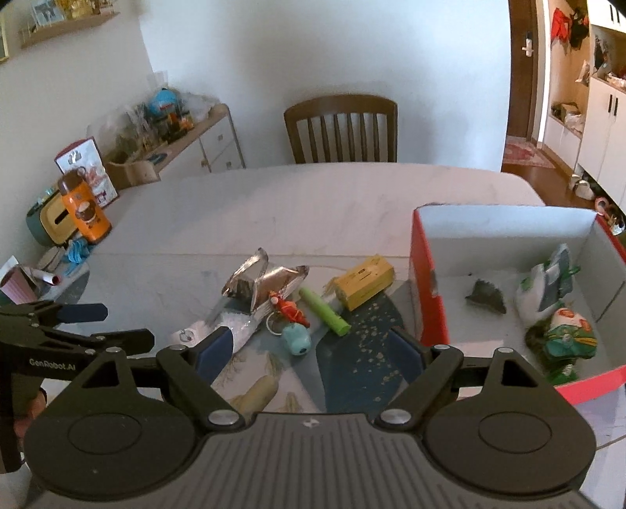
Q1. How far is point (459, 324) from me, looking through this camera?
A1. 29.6 cm

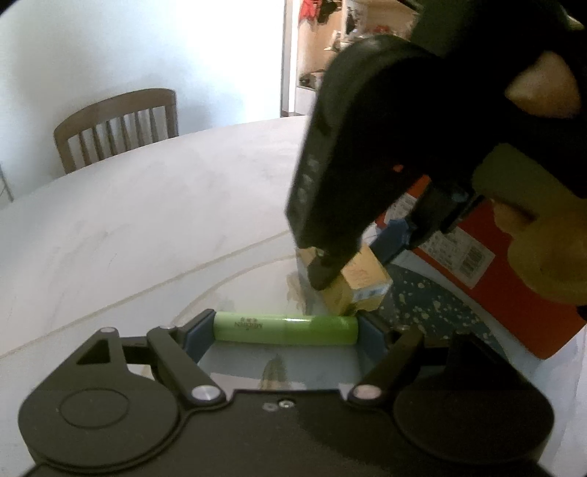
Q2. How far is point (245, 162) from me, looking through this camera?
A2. 38.5 cm

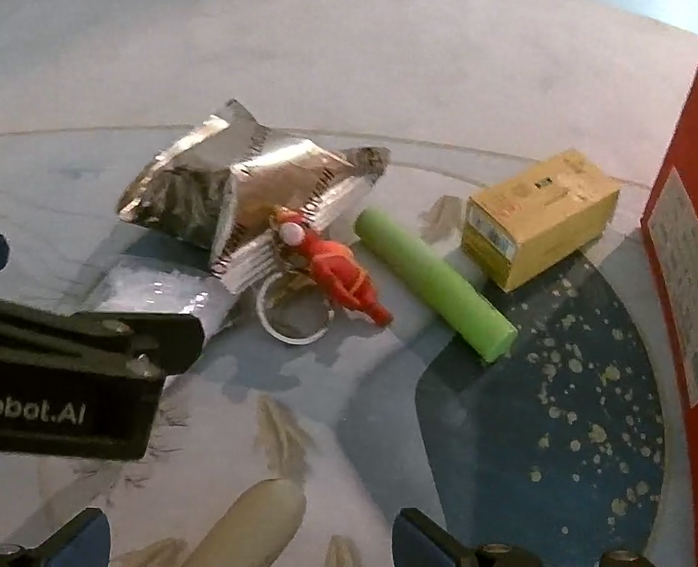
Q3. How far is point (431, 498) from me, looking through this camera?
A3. 17.6 cm

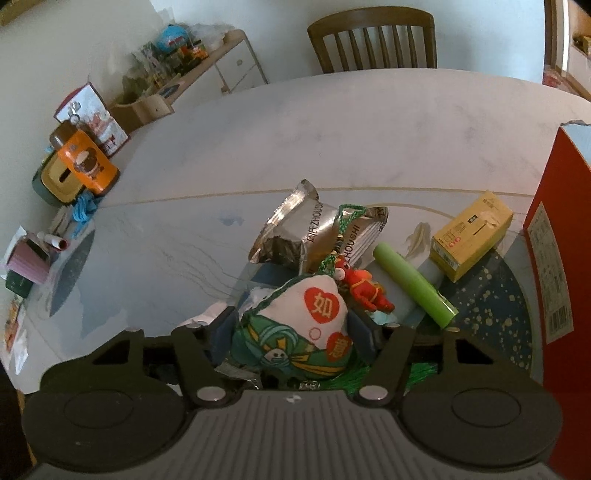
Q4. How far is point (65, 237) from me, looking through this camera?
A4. 45.4 cm

